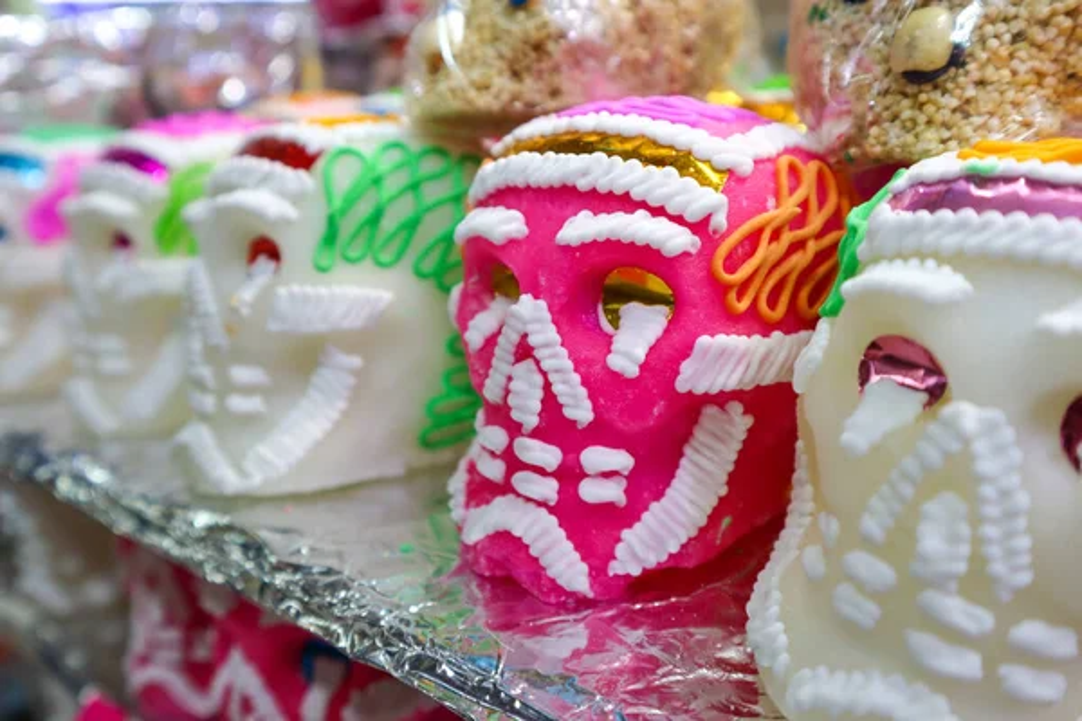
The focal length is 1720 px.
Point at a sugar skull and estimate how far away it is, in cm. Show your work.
Location: (635, 336)
Edge pixels: (563, 595), (700, 105)
Size in the image = sqrt((700 - 563)**2 + (595 - 105)**2) = 509 px
Physical size ~ 10.5 cm
Distance from the camera = focal length * physical size / size in the image = 1720 * 10.5 / 509 = 35.5 cm
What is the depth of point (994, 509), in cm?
28.8
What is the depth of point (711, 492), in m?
0.364
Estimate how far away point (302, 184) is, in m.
0.429
